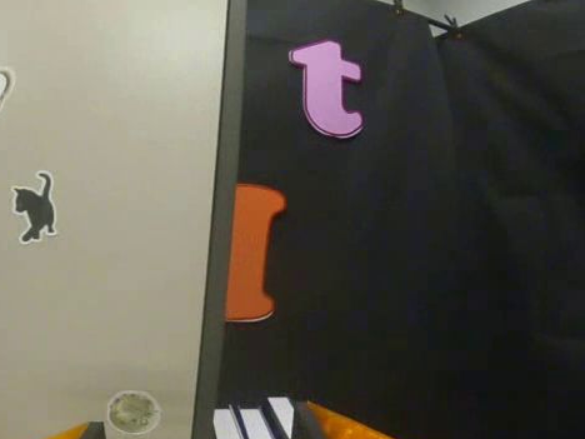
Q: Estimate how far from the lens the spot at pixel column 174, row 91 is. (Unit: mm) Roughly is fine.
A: 275 millimetres
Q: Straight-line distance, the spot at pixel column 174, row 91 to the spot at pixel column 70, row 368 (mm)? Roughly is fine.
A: 245 millimetres
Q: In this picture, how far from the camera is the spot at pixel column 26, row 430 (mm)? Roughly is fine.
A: 212 millimetres
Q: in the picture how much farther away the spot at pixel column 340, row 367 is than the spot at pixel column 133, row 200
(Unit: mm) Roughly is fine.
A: 523 millimetres
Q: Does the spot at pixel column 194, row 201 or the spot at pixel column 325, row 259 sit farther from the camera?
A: The spot at pixel column 325, row 259
